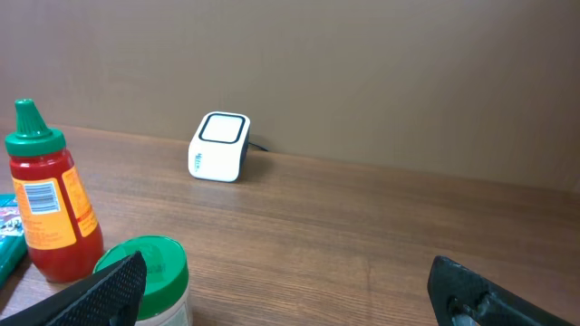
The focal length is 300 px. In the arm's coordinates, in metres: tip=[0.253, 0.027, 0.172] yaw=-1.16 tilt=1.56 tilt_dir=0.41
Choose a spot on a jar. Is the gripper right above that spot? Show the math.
Jar: at (164, 308)
Spot straight below the gripper: below the image
Offset right in the image ≈ -0.074 m
Offset up in the image ≈ 0.067 m
Image right, in the arm's axes = (cos(yaw), sin(yaw)) = (cos(-1.16), sin(-1.16)) = (0.399, -0.917)
Image up, in the arm's axes = (-sin(yaw), cos(yaw)) = (0.917, 0.399)
Move = offset right × image right + offset up × image up = -0.074 × (0.399, -0.917) + 0.067 × (0.917, 0.399) = (0.032, 0.095) m
Goal = tip + move = (0.253, 0.027) + (0.032, 0.095) = (0.285, 0.122) m
Distance to move = √(0.032² + 0.095²) = 0.100 m
Lined up (within 0.02 m)? 0.100 ≥ 0.02, so no
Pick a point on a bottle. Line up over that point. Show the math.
Bottle: at (63, 235)
Spot straight below the gripper: below the image
Offset right in the image ≈ -0.199 m
Offset up in the image ≈ 0.144 m
Image right, in the arm's axes = (cos(yaw), sin(yaw)) = (cos(-1.16), sin(-1.16)) = (0.399, -0.917)
Image up, in the arm's axes = (-sin(yaw), cos(yaw)) = (0.917, 0.399)
Move = offset right × image right + offset up × image up = -0.199 × (0.399, -0.917) + 0.144 × (0.917, 0.399) = (0.053, 0.240) m
Goal = tip + move = (0.253, 0.027) + (0.053, 0.240) = (0.306, 0.267) m
Distance to move = √(0.053² + 0.240²) = 0.246 m
Already lined up (within 0.02 m)? 0.246 ≥ 0.02, so no
